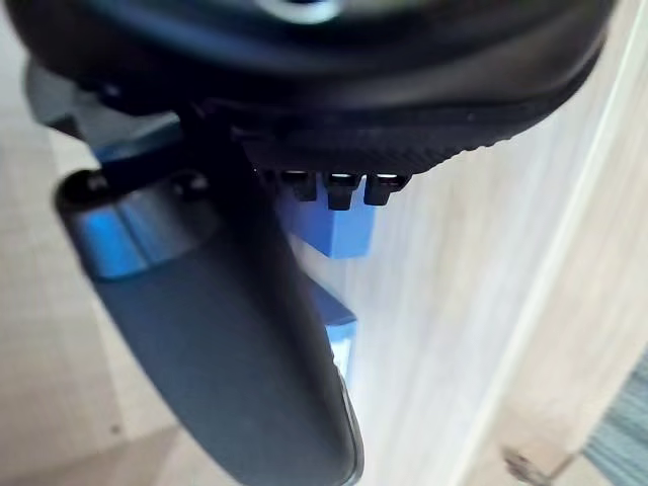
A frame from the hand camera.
Is the spot at (200,407) farther from the camera than the blue folder at (333,229)? Answer yes or no. Answer: no
Estimate how far the blue folder at (333,229) lies from the spot at (285,282) in the physical scene. Give it in mm. Answer: 133 millimeters
distance the spot at (449,437) and the spot at (147,151)
Give it in mm. Answer: 246 millimeters
distance the spot at (596,390) and the spot at (251,140)
Give it in mm. Answer: 658 millimeters
